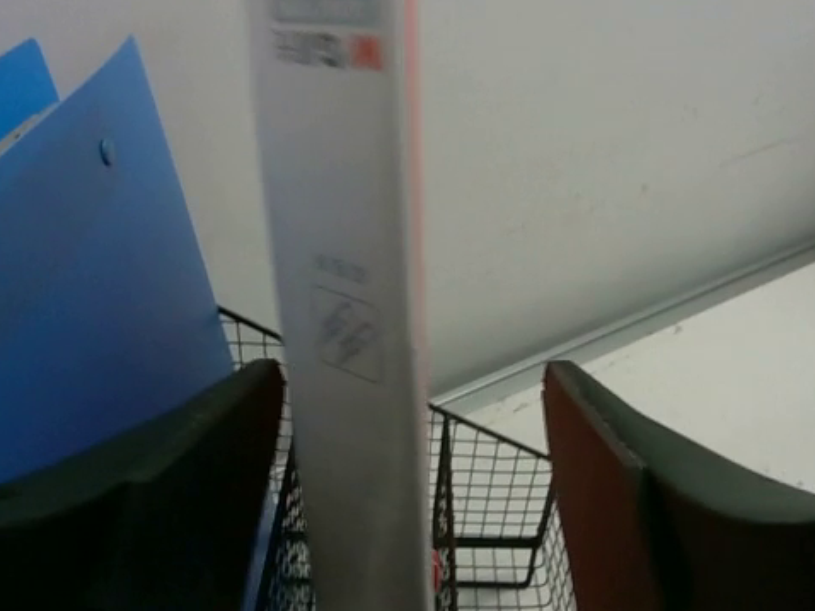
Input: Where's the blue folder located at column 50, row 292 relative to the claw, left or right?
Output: Left
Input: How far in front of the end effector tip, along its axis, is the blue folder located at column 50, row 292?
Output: Approximately 23 millimetres
